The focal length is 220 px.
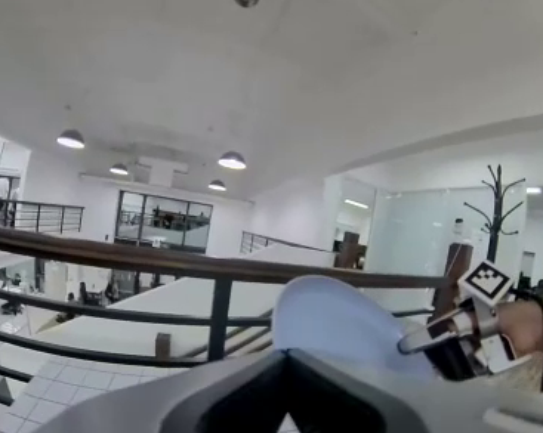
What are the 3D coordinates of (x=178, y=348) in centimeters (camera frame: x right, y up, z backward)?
(-98.8, -134.9, -197.6)

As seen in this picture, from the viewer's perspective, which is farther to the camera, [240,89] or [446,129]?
[240,89]

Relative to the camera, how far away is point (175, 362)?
66.8 centimetres

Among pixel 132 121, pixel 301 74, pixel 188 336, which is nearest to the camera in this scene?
pixel 188 336

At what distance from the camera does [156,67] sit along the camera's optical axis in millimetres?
3072

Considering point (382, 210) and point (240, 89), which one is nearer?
point (240, 89)

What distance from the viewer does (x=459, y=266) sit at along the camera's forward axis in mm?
1272

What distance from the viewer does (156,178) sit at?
5970 mm

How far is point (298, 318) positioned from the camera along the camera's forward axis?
0.822 ft

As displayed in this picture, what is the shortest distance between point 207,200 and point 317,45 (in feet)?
17.489

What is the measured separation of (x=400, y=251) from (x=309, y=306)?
4.301 meters

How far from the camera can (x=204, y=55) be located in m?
2.882

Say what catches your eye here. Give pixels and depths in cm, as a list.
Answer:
- blue plate (341, 328): 28.0 cm

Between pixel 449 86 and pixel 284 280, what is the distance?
7.127 ft

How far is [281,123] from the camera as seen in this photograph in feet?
14.287

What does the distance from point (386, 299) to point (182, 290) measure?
3.528 m

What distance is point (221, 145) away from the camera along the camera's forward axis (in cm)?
543.4

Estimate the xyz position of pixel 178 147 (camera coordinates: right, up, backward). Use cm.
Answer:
(-245.8, 187.5, -562.7)
